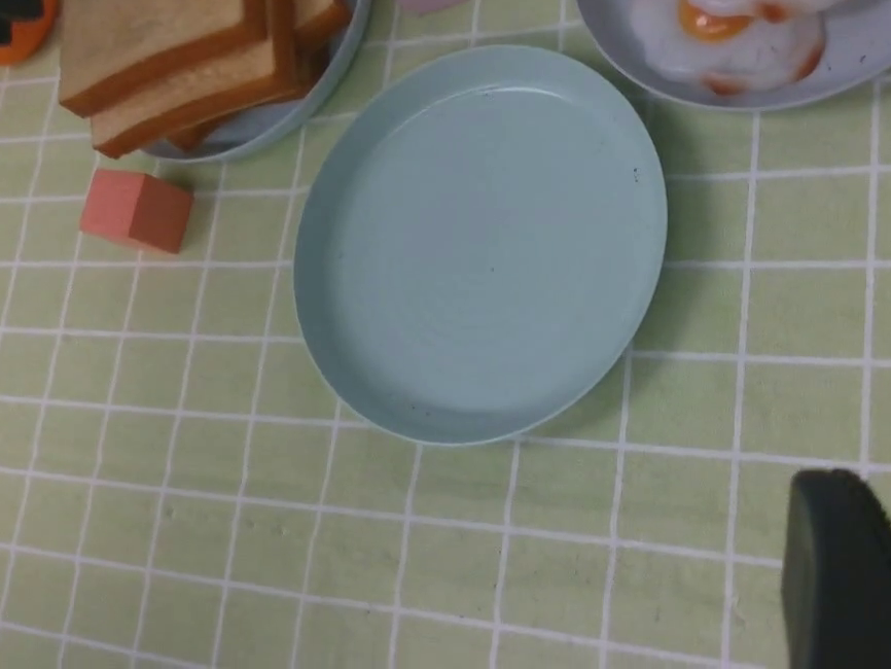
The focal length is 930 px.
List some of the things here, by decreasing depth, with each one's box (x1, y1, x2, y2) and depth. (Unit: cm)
toast bread slice: [165, 48, 328, 152], 49.5 cm
red cube: [79, 169, 193, 254], 47.8 cm
light blue plate: [294, 46, 667, 445], 43.3 cm

